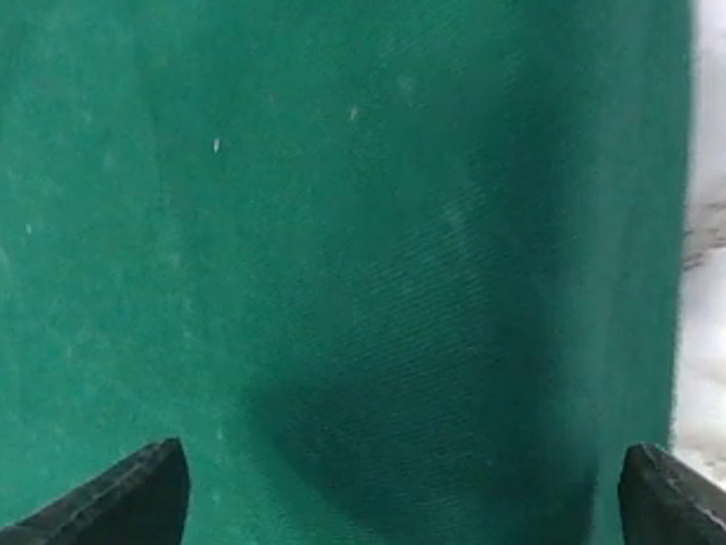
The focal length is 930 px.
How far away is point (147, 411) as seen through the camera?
0.629ft

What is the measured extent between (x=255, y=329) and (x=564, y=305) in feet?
0.18

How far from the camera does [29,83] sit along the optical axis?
0.622ft

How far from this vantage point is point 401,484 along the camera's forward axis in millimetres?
151

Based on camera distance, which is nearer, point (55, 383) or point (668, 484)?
point (668, 484)

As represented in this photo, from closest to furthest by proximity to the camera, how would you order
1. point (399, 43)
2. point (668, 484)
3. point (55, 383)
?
point (668, 484)
point (399, 43)
point (55, 383)

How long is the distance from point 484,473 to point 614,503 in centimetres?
2.7

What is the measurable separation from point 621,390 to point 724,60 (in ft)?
0.20

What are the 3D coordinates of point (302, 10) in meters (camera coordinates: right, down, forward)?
(-0.009, -0.040, 0.148)

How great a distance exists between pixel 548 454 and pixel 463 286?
30mm

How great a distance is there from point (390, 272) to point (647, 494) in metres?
0.05

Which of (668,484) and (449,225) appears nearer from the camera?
(668,484)

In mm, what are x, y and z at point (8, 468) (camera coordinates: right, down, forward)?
(-83, 46, 219)

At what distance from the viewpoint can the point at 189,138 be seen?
0.551ft

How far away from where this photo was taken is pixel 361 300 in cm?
15.0

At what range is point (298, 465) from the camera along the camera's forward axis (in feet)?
0.53

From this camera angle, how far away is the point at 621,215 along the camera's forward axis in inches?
5.87

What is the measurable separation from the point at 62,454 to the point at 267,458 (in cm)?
6.7

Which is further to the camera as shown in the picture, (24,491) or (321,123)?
(24,491)

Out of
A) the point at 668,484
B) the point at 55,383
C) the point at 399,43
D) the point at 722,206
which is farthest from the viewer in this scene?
the point at 55,383

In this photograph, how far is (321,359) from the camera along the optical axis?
15.4cm

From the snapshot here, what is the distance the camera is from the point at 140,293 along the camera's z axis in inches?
7.38

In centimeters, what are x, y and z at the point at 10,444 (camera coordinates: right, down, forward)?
(-8.1, 4.0, 21.7)
